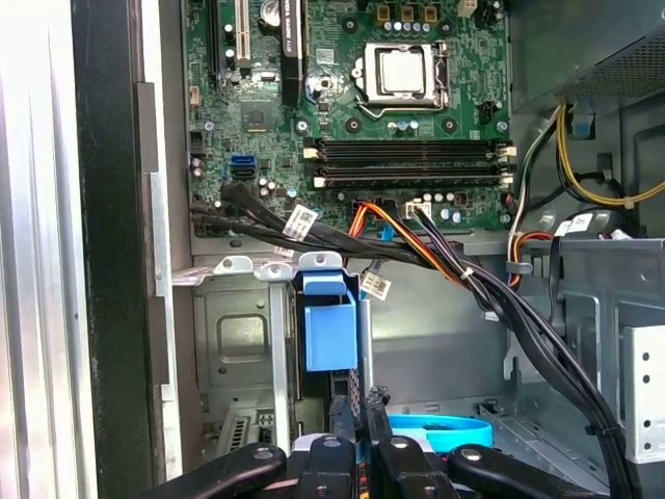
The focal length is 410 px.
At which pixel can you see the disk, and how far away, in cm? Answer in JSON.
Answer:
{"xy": [329, 323], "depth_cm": 16.6}

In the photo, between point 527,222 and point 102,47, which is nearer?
point 102,47

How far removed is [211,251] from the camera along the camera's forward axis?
0.30 meters

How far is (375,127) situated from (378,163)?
0.096 ft

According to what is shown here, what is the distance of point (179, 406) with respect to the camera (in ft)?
0.50

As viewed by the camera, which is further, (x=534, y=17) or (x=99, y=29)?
(x=534, y=17)

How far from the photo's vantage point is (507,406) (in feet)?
1.11

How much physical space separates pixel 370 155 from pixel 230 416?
21.9 cm

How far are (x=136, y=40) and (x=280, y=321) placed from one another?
11.5 cm

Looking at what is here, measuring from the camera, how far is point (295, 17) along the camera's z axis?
23.3cm

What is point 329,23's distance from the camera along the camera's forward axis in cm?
30.6

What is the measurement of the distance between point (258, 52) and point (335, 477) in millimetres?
291

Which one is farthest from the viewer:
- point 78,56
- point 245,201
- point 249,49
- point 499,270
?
point 499,270

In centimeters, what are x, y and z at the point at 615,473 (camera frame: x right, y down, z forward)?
(14.3, 11.1, 20.6)

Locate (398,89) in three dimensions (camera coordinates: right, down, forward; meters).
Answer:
(0.050, -0.123, 0.308)

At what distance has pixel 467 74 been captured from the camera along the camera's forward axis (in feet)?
1.05

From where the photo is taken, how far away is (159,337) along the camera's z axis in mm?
146

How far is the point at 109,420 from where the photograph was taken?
139mm
